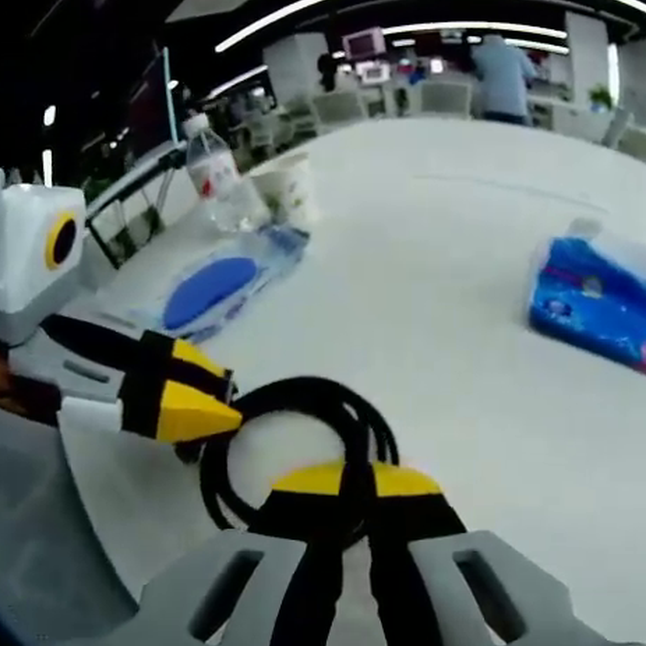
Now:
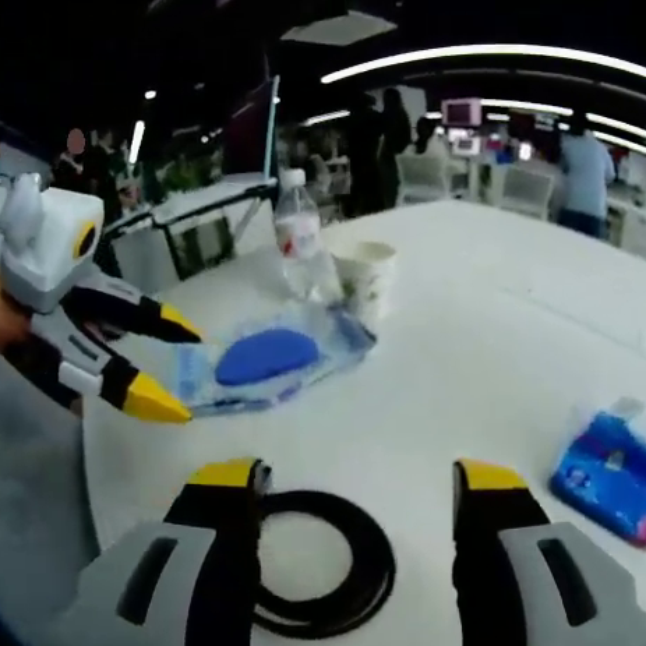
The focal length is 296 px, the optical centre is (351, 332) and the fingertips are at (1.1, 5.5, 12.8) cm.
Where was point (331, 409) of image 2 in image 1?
[280, 308]
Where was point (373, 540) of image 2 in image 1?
[357, 415]
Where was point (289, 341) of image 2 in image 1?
[227, 267]
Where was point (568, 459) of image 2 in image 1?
[541, 292]
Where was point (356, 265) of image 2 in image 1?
[272, 177]
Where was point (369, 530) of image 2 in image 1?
[349, 406]
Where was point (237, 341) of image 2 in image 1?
[178, 286]
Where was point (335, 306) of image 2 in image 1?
[265, 225]
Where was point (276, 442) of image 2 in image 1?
[234, 355]
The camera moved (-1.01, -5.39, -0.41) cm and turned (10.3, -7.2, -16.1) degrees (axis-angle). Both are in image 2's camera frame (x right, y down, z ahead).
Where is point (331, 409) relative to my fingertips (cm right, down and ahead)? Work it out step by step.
Same point in image 1: (280, 308)
Lens distortion: small
With the camera's turn undone = (280, 308) rotated by (-10.3, 7.2, 16.1) degrees = (320, 347)
Disparity in y = 347 - 409 = -62 px
Pixels from centre = 347 - 332 = 15 px
Depth = (focal length * move down - pixels from centre * move ahead) / disparity = (296 * (-5.39) - 15 * (-0.41)) / (-62) = (-1595.44 - (-6.15)) / (-62) = -1589.29 / (-62) = 25.6 cm
Right of the camera = (x - centre x) * depth / focal length = (331 - 351) * 25.6 / 296 = -1.7 cm
Down from the camera = (y - centre y) * depth / focal length = (409 - 332) * 25.6 / 296 = 6.7 cm
From the fingertips = (right, down, depth) - fingertips = (-1.7, 6.7, 25.6) - (1.1, 5.5, 12.8) = (-2.8, 1.2, 12.8) cm
If I closed now, would that point be between the fingertips? no
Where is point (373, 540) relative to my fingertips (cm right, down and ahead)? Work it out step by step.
Same point in image 1: (357, 415)
Lens distortion: too large to triangulate
Depth by eye: about 14.9 cm
Right of the camera: about 1.4 cm
Down from the camera: about 12.8 cm
From the fingertips = (right, down, depth) - fingertips = (1.4, 12.8, 14.9) - (1.1, 5.5, 12.8) = (0.3, 7.3, 2.1) cm
If I closed now, would that point be between the fingertips? no
